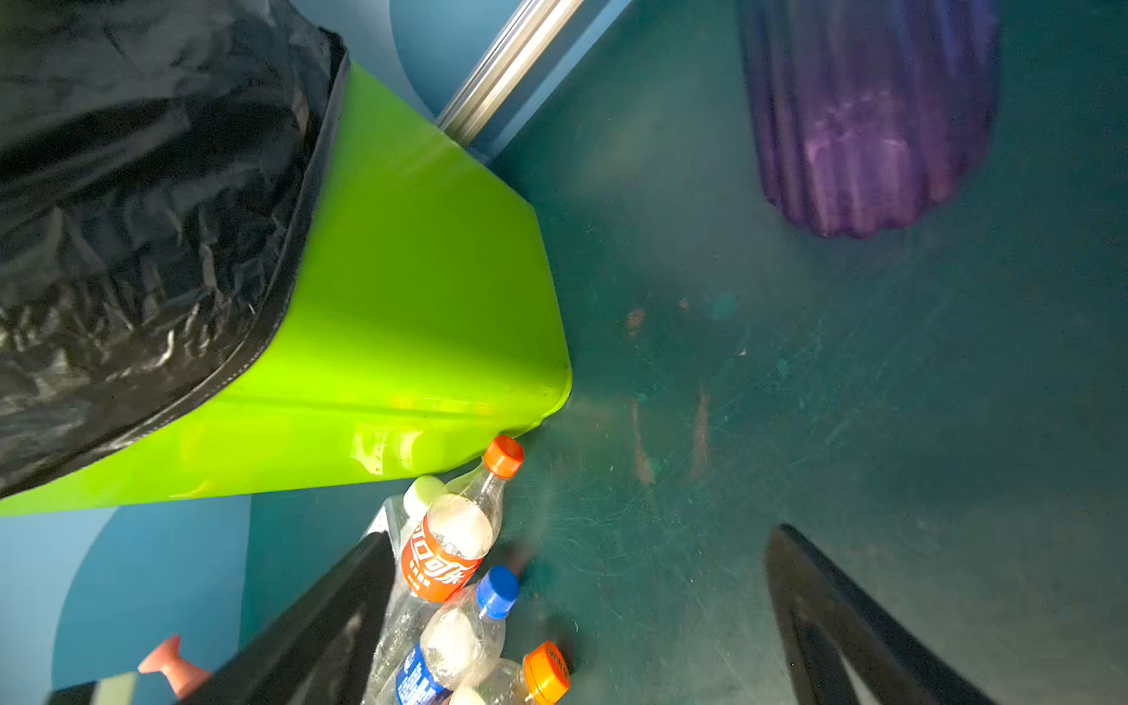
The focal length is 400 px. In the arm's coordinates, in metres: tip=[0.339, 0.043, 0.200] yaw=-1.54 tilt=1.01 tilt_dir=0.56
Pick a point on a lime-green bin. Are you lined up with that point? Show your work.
Lime-green bin: at (413, 361)
Where the gripper would land, going straight down: (763, 507)
Offset right in the image ≈ -0.136 m
Offset up in the image ≈ 0.075 m
Image right, in the arm's axes = (cos(yaw), sin(yaw)) = (cos(-1.54), sin(-1.54)) = (0.031, -1.000)
Image up, in the arm's axes = (-sin(yaw), cos(yaw)) = (1.000, 0.031)
Move = offset right · image right + offset up · image up = -0.136 · (0.031, -1.000) + 0.075 · (1.000, 0.031) = (0.071, 0.138) m
Target = tip + move = (0.339, 0.043) + (0.071, 0.138) = (0.410, 0.181) m
Distance to move = √(0.071² + 0.138²) = 0.155 m
Lined up (within 0.02 m)? 0.155 ≥ 0.02, so no
